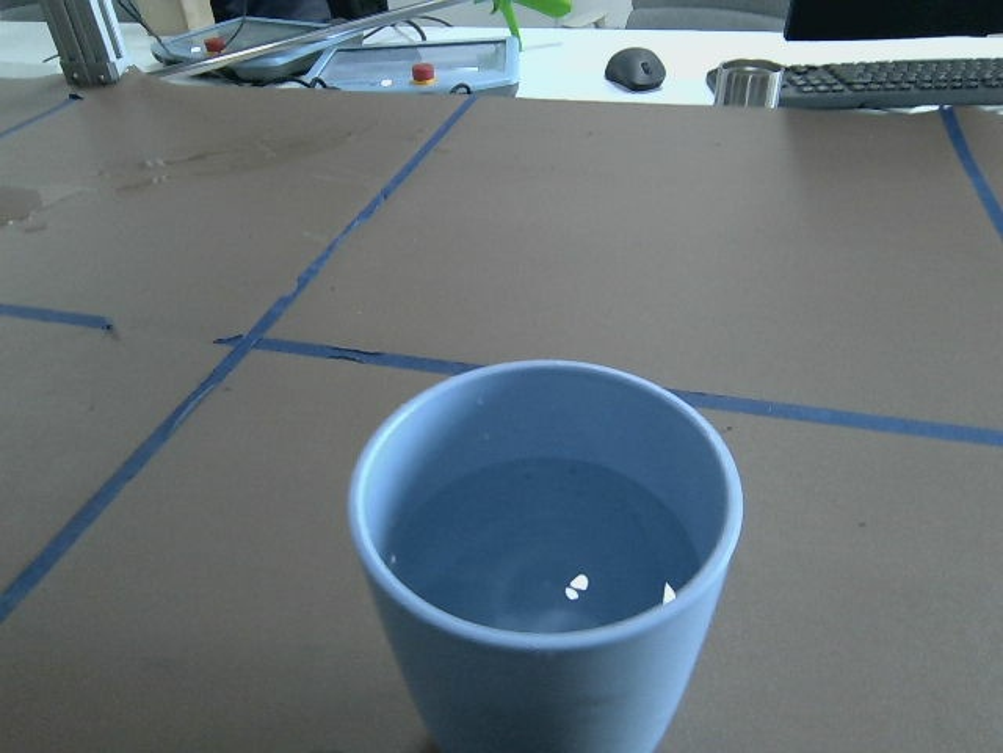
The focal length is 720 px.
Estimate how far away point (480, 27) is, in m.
1.22
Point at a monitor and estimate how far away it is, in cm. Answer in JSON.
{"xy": [980, 22], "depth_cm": 65.0}
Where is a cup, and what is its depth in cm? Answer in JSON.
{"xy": [544, 509], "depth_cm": 19.8}
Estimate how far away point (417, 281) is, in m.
0.42
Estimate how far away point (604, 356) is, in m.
0.35
